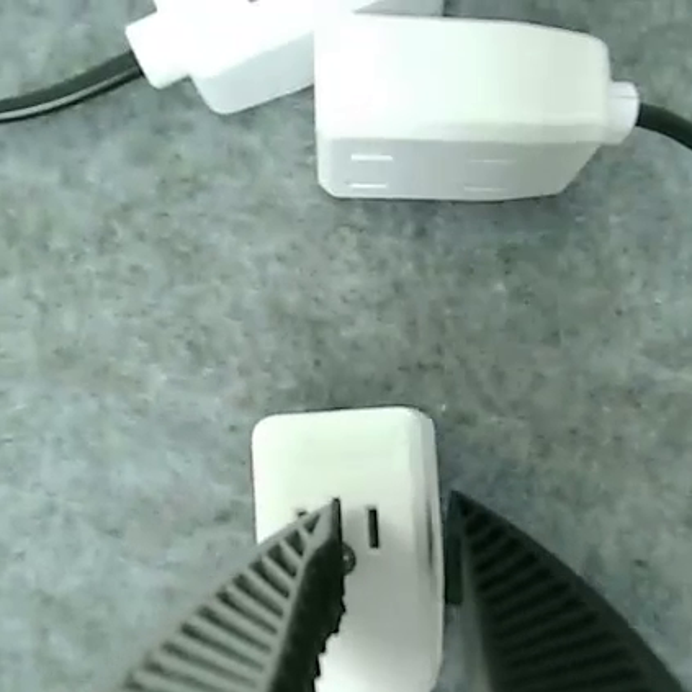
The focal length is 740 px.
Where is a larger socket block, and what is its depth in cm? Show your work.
Pixel: (460, 108)
Edges: (315, 105), (637, 113)
Apparent size = √((637 - 315)² + (113 - 105)²) = 322 px
Actual size ≈ 5.6 cm
Distance = focal length × actual size / apparent size = 740 × 5.6 / 322 = 12.9 cm
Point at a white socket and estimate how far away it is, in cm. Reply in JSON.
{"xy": [346, 468], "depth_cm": 12.2}
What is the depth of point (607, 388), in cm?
14.9
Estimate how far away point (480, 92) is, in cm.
12.0
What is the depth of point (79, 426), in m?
0.141
